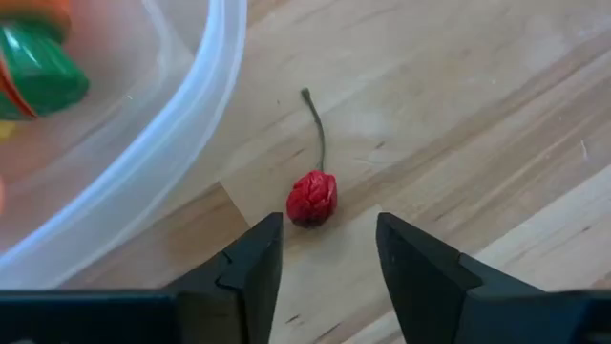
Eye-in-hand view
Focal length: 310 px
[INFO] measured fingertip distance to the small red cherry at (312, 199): 1.5 cm
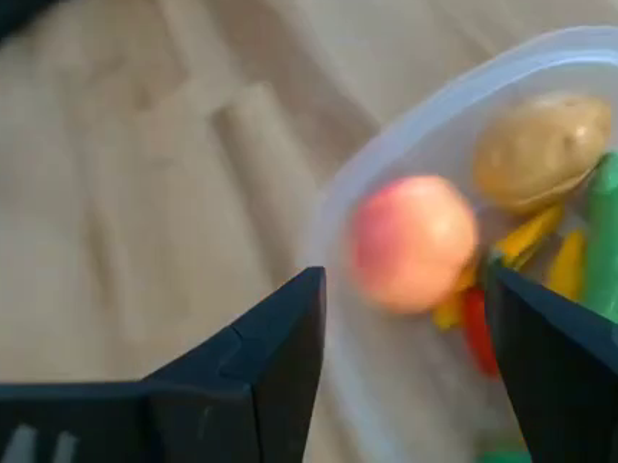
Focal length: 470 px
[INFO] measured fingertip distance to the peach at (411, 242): 6.3 cm
